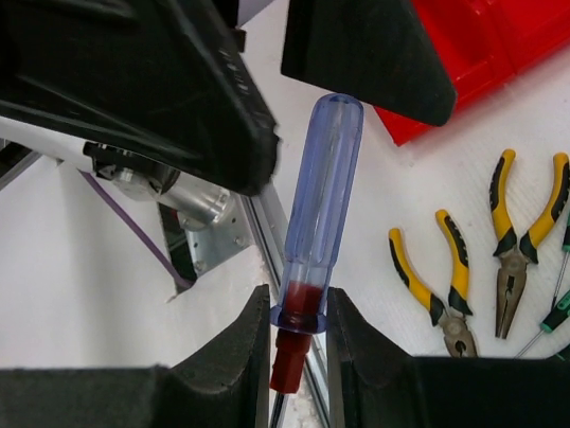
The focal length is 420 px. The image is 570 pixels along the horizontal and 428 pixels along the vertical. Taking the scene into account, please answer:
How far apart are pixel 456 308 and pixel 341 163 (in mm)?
254

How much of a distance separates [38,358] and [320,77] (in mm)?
628

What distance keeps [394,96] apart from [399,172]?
0.907ft

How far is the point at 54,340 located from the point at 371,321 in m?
0.470

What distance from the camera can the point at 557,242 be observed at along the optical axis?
32.5 centimetres

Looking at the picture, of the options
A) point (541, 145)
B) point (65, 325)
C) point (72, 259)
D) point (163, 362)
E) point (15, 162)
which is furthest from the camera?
point (15, 162)

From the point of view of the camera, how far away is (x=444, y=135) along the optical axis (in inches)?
15.97

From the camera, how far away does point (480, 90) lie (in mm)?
371

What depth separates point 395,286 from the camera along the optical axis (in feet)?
1.246

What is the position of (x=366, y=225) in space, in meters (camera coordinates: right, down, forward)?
(0.082, 0.011, 0.416)

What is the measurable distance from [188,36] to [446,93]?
0.099 meters

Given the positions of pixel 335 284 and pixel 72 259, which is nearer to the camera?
pixel 335 284

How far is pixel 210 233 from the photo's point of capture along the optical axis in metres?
0.506

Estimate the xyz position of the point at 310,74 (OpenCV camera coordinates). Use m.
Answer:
(0.011, -0.056, 0.171)

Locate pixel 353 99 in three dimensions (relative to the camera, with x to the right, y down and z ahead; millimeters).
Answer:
(24, -40, 147)

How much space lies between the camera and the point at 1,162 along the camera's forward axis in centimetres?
96.3

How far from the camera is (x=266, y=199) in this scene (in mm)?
491

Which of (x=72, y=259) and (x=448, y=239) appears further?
(x=72, y=259)

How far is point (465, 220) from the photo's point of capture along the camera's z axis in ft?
1.206

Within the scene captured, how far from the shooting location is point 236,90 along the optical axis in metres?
0.071

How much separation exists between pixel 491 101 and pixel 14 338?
733 mm

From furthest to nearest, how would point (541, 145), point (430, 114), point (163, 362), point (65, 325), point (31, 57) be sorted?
1. point (65, 325)
2. point (163, 362)
3. point (541, 145)
4. point (430, 114)
5. point (31, 57)

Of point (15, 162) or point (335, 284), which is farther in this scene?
point (15, 162)
